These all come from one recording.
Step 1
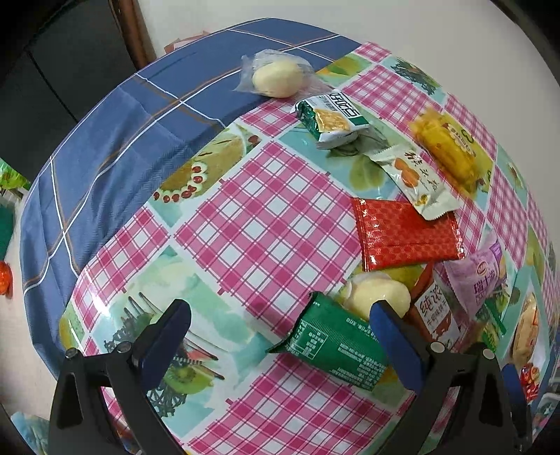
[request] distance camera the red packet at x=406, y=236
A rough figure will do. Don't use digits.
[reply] Sixteen centimetres.
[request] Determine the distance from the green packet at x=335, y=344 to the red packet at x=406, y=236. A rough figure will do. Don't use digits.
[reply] Ten centimetres.
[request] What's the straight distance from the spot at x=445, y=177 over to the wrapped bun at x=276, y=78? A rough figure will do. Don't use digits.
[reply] Twenty-two centimetres.
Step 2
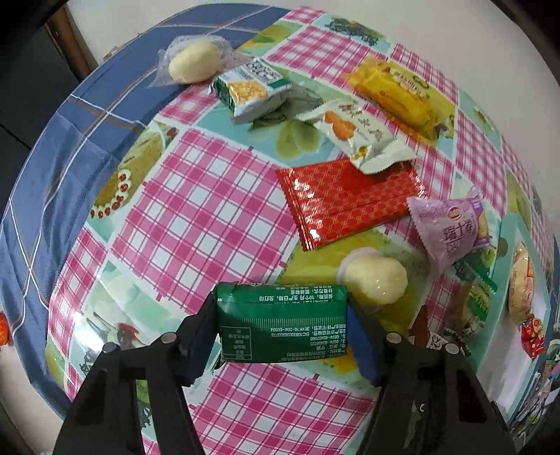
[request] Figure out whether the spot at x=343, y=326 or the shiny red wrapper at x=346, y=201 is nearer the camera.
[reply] The spot at x=343, y=326.
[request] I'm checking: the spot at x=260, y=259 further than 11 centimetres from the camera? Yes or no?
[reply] Yes.
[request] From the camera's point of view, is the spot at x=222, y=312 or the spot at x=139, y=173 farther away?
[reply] The spot at x=139, y=173.
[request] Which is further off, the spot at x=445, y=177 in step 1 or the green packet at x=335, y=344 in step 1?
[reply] The spot at x=445, y=177 in step 1.
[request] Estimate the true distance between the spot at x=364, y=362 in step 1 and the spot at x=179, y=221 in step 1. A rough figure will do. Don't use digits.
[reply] Seventeen centimetres.
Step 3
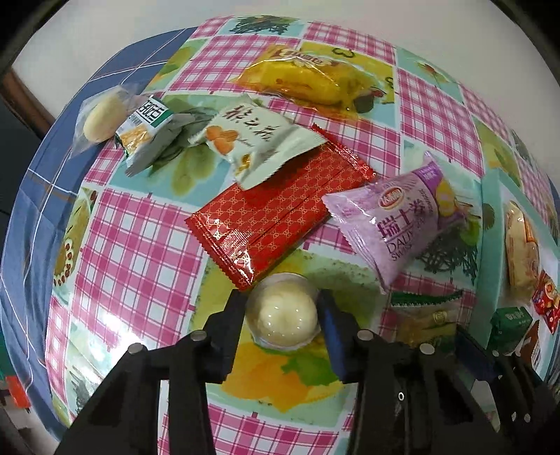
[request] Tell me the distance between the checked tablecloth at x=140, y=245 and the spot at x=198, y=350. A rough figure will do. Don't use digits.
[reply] Fifteen centimetres.
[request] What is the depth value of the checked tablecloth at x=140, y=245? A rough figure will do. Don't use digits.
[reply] Seventeen centimetres.
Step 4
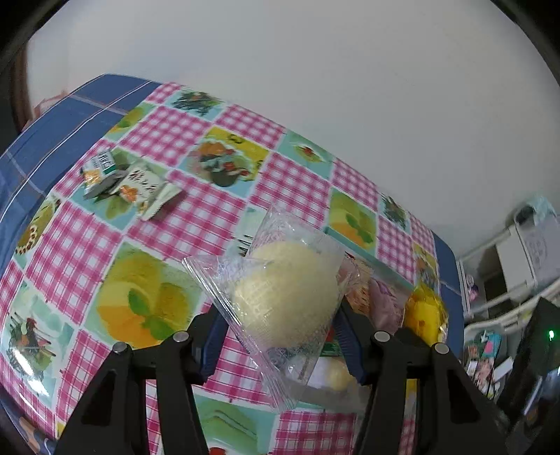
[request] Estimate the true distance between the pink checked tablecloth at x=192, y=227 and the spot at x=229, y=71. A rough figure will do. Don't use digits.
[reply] Thirty-three centimetres.
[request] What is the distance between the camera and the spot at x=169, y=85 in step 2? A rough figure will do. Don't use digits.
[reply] Seventeen centimetres.
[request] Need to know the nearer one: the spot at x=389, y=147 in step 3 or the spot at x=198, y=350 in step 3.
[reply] The spot at x=198, y=350 in step 3.
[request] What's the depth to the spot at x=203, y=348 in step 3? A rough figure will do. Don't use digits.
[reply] Seven centimetres.
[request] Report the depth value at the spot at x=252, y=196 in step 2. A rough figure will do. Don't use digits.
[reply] Fifteen centimetres.
